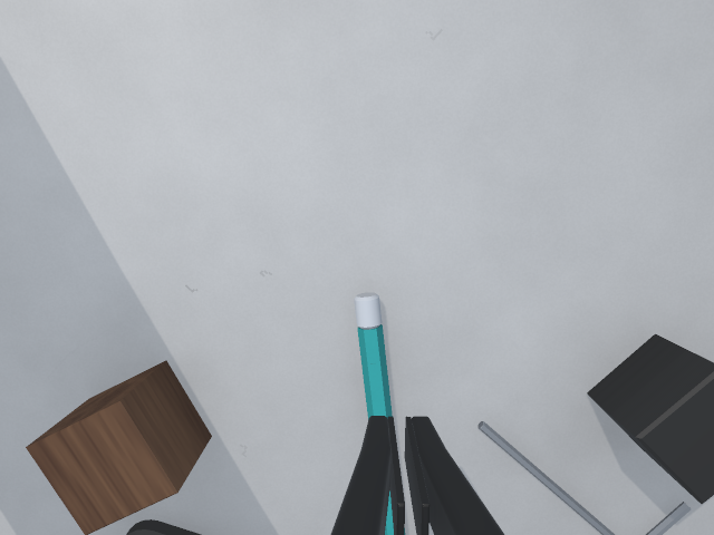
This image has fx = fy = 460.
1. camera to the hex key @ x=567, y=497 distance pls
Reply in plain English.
Roughly 16.6 cm from the viewpoint.
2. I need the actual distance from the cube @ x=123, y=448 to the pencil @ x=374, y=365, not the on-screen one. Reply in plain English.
Roughly 7.9 cm in a straight line.
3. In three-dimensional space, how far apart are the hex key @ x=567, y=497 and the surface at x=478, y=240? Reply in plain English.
The distance is about 10.1 cm.
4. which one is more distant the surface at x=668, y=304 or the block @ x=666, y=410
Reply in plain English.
The surface at x=668, y=304 is the more distant one.
